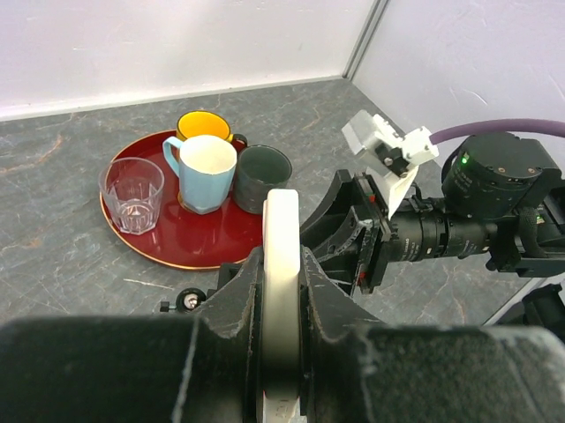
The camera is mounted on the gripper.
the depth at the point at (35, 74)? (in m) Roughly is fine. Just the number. 0.58
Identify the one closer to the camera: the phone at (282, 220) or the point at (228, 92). phone at (282, 220)
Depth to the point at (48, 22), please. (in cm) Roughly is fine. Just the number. 54
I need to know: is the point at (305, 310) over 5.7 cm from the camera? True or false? True.
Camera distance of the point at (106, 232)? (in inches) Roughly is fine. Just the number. 20
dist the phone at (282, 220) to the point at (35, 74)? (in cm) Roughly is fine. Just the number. 67
